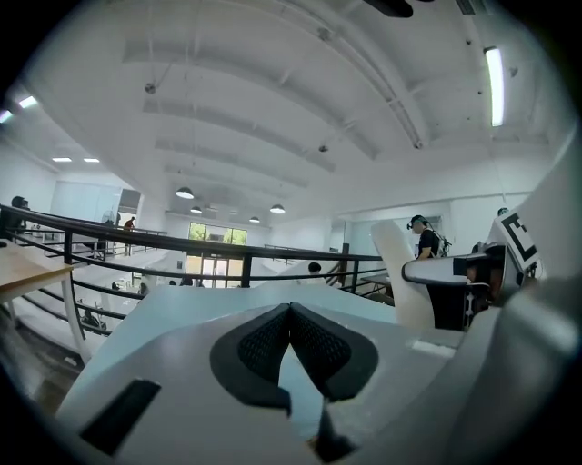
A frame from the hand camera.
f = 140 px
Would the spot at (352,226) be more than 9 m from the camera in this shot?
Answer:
No
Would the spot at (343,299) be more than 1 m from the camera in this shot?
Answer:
No
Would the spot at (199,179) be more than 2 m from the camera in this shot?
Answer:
Yes
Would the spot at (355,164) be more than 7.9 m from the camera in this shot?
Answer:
No
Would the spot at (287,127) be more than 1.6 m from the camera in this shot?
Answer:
Yes
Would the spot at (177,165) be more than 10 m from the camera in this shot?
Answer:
No
